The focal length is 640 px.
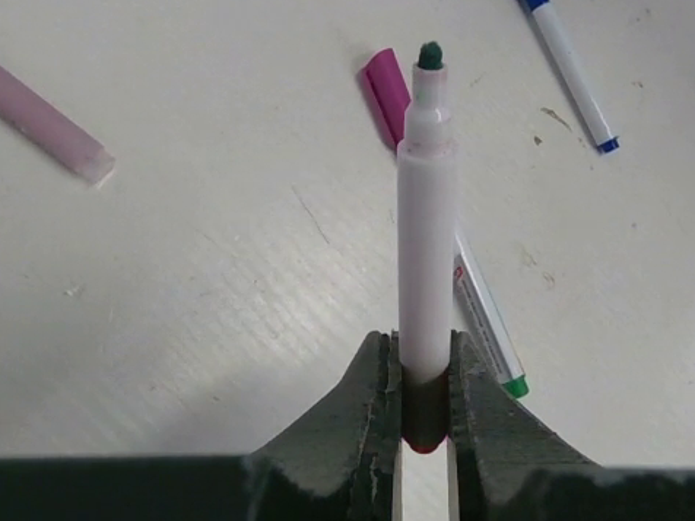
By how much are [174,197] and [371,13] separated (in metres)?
0.107

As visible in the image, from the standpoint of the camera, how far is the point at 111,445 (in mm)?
199

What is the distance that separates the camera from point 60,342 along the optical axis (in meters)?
0.201

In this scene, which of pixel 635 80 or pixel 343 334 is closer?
pixel 343 334

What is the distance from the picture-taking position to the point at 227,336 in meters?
0.215

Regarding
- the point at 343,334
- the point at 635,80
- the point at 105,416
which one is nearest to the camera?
the point at 105,416

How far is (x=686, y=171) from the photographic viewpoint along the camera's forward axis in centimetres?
29.0

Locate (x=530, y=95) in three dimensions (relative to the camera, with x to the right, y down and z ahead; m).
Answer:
(0.080, -0.072, 0.269)

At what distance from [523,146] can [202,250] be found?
0.453 ft

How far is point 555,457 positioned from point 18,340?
17.2 cm

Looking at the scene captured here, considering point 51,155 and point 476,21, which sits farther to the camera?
point 476,21

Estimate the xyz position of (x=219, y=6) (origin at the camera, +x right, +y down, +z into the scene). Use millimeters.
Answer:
(-45, -91, 235)

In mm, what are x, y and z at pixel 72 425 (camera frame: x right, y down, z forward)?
(-80, 49, 198)

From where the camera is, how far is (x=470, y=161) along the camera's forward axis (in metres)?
0.254

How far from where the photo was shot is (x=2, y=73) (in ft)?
0.676

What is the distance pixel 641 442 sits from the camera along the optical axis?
254 millimetres

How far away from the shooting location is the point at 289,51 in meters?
0.240

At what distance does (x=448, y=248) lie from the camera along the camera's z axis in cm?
10.2

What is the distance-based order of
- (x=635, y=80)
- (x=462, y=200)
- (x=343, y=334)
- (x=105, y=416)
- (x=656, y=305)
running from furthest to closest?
(x=635, y=80) → (x=656, y=305) → (x=462, y=200) → (x=343, y=334) → (x=105, y=416)

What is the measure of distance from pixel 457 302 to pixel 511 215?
45 mm

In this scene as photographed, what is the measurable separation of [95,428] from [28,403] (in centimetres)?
1.9

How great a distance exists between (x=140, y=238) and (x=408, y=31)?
132 millimetres

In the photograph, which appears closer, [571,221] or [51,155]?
[51,155]
